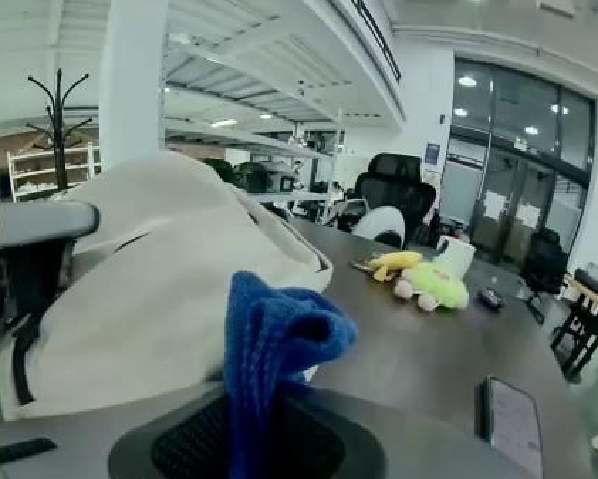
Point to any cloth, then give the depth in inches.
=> column 273, row 334, 3.5 in
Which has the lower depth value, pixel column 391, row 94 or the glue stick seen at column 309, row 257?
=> Not in the image
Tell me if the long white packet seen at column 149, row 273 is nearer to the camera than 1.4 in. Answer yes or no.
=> Not visible
